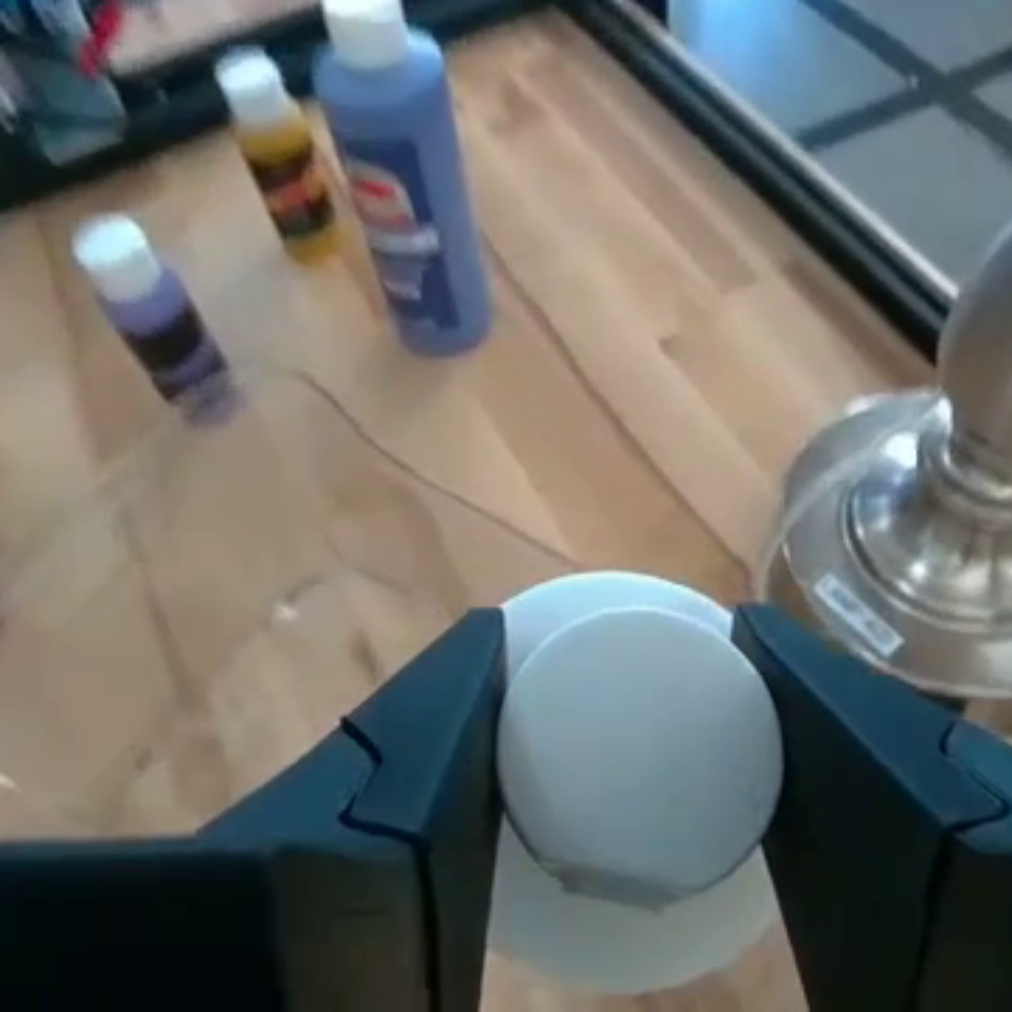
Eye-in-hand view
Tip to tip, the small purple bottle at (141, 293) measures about 102 mm.
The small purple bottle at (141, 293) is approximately 31 mm in width.
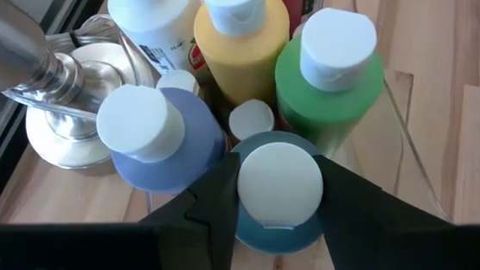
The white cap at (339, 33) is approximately 25 mm in width.
